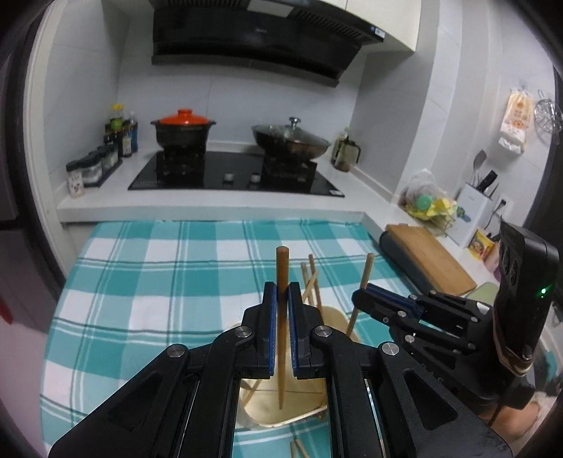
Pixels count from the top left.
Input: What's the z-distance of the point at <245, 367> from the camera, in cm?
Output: Depth: 6.5 centimetres.
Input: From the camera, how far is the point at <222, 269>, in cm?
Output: Looks like 45.3 centimetres.
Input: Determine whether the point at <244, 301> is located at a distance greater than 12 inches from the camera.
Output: yes
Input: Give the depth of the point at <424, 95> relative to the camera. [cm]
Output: Estimated at 59.4 centimetres.
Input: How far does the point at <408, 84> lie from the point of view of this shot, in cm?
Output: Close to 65.3 centimetres.
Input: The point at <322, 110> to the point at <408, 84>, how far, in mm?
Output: About 489 millimetres apart.
